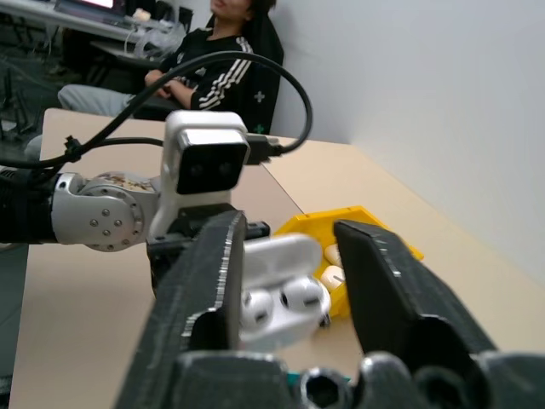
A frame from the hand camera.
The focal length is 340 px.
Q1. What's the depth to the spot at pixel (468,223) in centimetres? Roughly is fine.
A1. 70

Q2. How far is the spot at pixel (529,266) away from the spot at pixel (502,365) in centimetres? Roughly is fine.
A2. 72

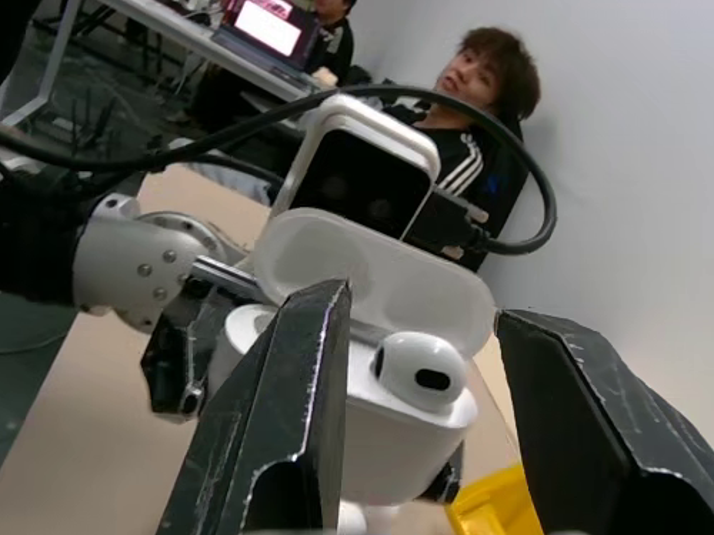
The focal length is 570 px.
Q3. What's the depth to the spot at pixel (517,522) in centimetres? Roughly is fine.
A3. 38

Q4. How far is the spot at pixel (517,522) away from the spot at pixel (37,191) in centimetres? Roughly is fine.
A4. 35

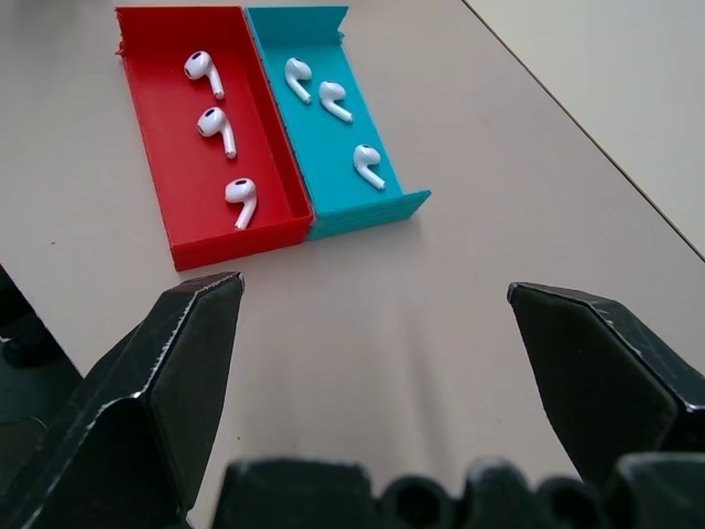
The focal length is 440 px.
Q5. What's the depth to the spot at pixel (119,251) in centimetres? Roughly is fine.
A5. 23

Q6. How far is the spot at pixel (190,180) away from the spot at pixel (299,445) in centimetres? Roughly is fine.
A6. 16

